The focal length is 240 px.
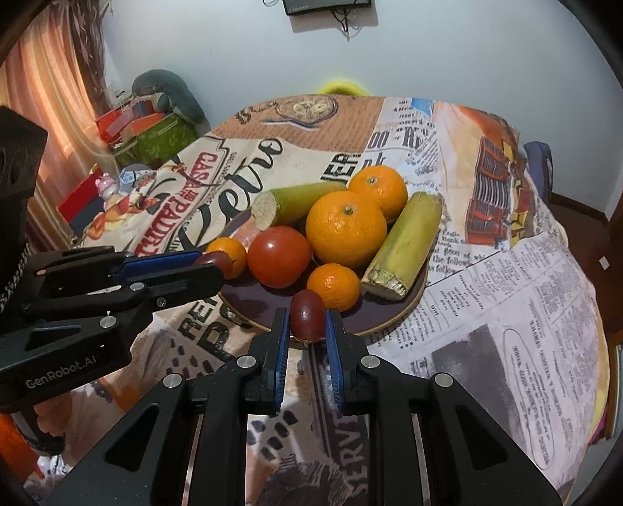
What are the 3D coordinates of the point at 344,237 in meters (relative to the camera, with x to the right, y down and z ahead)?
(0.029, -0.015, 0.173)

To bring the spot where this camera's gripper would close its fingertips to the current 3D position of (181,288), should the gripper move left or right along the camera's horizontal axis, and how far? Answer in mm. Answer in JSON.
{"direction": "left", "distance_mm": 58}

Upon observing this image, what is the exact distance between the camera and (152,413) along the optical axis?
0.163ft

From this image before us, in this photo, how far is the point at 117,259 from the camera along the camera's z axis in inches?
4.43

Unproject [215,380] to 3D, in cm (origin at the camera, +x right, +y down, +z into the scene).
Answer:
(-2.8, 3.9, 6.6)

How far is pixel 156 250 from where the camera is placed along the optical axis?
0.891ft

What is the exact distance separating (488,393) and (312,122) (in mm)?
475

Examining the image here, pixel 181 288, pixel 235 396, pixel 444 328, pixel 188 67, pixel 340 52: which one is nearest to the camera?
pixel 235 396

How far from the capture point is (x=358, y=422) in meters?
0.12

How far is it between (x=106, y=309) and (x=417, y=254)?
18.3cm

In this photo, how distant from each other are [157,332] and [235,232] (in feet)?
0.41

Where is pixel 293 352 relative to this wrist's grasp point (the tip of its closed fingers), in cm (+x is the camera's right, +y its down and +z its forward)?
(-0.9, 3.0, 3.2)

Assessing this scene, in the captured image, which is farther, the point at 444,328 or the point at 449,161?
the point at 449,161

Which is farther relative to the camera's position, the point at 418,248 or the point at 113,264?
the point at 418,248

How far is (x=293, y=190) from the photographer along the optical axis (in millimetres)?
198

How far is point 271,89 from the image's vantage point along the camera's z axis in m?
1.06

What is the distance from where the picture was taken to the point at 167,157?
1.20 meters

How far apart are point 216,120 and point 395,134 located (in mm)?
1372

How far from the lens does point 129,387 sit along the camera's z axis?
150 millimetres

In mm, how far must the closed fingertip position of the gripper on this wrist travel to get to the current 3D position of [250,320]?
46

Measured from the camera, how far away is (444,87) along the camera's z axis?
2.552 feet

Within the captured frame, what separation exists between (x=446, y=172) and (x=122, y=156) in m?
1.69

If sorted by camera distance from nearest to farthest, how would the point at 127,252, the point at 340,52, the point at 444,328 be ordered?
the point at 444,328 < the point at 127,252 < the point at 340,52

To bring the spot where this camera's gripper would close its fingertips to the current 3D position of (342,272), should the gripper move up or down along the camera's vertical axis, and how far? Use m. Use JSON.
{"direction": "up", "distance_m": 0.027}

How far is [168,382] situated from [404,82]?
127.8 centimetres

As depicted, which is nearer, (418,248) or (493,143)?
(418,248)

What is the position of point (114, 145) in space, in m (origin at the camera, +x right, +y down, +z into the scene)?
(-1.217, -0.721, 1.054)
